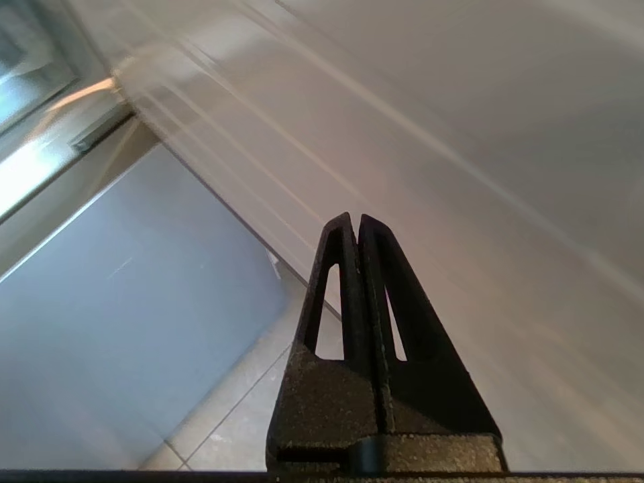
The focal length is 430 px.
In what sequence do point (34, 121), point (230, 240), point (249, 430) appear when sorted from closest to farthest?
point (34, 121), point (230, 240), point (249, 430)

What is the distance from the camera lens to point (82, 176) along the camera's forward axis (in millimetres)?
519

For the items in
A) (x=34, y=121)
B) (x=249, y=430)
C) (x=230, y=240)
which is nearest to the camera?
(x=34, y=121)

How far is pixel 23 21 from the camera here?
47.8 cm

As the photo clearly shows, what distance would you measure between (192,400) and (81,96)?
2.712 feet

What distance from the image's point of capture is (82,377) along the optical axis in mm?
688

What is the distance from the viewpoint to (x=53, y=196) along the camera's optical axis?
50.9 centimetres

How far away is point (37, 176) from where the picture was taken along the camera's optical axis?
51.1 cm

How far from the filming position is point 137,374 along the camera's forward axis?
81.7 cm

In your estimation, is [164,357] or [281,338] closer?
[164,357]

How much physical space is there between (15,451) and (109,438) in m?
0.233

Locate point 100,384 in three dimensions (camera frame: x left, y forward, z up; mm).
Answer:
(379, 736, -243)

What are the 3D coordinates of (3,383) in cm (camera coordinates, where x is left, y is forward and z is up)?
(41.7, 56.1, -18.5)

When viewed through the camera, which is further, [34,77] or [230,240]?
[230,240]

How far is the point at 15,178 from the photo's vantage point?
0.495m

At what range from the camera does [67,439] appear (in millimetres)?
753

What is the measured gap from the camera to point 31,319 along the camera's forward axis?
539mm

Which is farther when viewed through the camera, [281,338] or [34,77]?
[281,338]

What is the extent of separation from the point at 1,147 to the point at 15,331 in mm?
220

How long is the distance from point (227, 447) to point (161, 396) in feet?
0.918

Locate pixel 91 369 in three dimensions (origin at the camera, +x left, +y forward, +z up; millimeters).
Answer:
(373, 696, -207)

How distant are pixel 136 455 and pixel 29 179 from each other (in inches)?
30.93

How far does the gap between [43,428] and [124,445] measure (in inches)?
12.24
